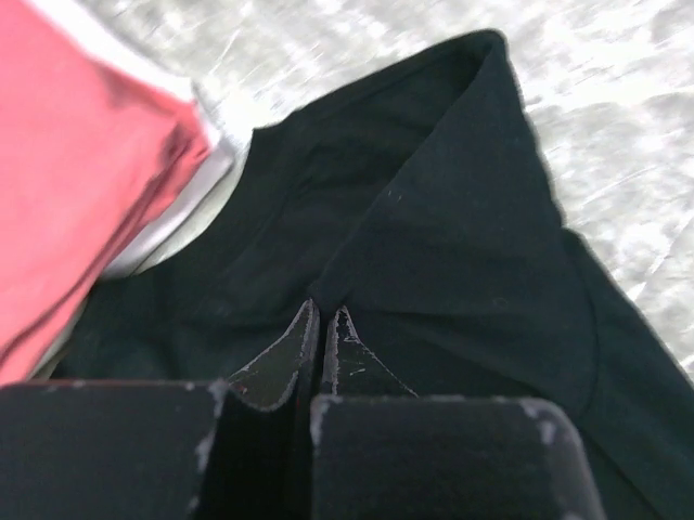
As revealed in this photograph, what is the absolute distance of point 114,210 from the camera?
193 millimetres

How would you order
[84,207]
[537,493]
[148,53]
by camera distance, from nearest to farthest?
[537,493] < [84,207] < [148,53]

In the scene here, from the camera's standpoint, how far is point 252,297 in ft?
0.80

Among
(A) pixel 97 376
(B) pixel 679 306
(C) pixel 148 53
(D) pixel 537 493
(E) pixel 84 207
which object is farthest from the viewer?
(B) pixel 679 306

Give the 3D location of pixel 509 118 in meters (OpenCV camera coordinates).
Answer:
(0.097, -0.085, 0.249)

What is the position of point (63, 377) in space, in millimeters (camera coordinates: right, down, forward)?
(-154, 63, 229)

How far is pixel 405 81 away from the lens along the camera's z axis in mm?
254

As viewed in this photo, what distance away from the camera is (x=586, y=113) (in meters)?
0.26

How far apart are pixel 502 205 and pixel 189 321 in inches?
7.58

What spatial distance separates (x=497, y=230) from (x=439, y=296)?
0.05 metres

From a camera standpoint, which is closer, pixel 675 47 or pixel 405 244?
pixel 405 244

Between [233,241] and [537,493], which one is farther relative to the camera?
[233,241]

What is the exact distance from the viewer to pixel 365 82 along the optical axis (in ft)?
0.82

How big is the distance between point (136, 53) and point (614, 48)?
0.928ft

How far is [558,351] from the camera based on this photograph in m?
0.25

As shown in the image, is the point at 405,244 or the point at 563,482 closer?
the point at 563,482

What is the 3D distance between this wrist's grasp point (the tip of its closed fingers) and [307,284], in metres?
0.10

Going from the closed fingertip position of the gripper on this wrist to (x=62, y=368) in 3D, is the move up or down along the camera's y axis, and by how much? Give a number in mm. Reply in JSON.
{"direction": "down", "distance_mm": 40}

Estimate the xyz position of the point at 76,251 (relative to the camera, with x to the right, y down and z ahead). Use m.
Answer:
(-0.127, -0.005, 0.198)

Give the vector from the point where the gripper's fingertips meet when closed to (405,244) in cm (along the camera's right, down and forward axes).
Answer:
(3.9, -2.8, 8.6)

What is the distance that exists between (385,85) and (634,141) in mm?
164

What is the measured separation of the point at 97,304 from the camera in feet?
0.74

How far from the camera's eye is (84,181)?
0.19 meters

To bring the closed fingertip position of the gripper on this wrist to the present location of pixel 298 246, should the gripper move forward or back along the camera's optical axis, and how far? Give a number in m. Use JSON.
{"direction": "forward", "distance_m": 0.097}

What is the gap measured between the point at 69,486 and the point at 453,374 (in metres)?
0.23

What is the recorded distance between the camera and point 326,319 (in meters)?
0.13
